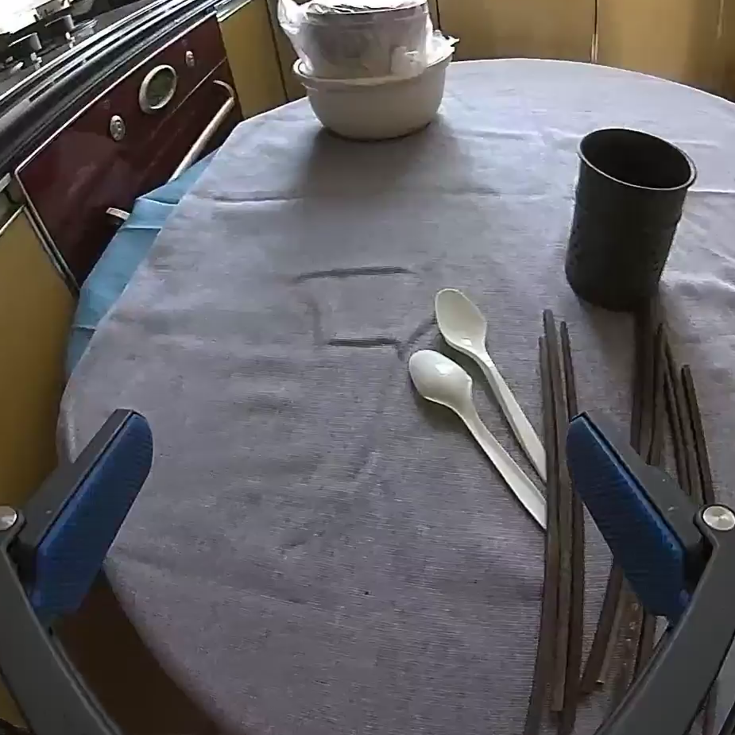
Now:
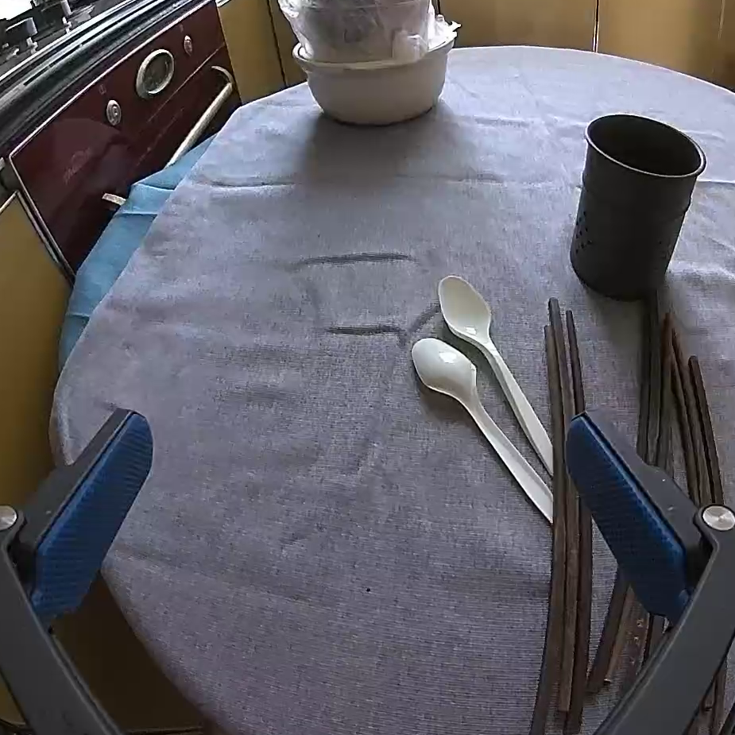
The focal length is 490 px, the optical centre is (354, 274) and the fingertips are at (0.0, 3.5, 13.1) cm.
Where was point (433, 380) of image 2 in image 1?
[430, 391]
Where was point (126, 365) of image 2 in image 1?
[131, 376]
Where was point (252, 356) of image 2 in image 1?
[253, 367]
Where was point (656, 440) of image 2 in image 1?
[648, 448]
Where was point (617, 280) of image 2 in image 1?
[610, 290]
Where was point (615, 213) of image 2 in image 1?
[607, 225]
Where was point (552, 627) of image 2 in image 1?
[545, 629]
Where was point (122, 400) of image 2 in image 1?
[126, 407]
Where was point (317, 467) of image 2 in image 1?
[317, 475]
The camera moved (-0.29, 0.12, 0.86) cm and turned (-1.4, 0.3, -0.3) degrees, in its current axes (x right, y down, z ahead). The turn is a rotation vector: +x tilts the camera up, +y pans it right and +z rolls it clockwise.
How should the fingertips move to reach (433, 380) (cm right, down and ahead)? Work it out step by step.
Match in image 1: (430, 391)
Lens distortion: small
Corrected for the turn = (430, 391) rotated by (1.4, -0.3, 0.3) degrees = (426, 379)
Shift in x = 426 - 433 = -7 px, too small to triangulate
Depth by eye ~ 27.1 cm
Right of the camera ~ 4.5 cm
Down from the camera ~ 6.0 cm
From the fingertips = (right, down, depth) - fingertips = (4.5, 6.0, 27.1) - (0.0, 3.5, 13.1) = (4.5, 2.5, 14.0) cm
Would the fingertips close on that exact spot? no
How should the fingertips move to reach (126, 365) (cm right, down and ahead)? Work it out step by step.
Match in image 1: (131, 376)
Lens distortion: too large to triangulate
Depth by eye ~ 31.1 cm
Right of the camera ~ -15.9 cm
Down from the camera ~ 6.4 cm
From the fingertips = (right, down, depth) - fingertips = (-15.9, 6.4, 31.1) - (0.0, 3.5, 13.1) = (-15.9, 2.9, 18.0) cm
Would the fingertips close on that exact spot? no
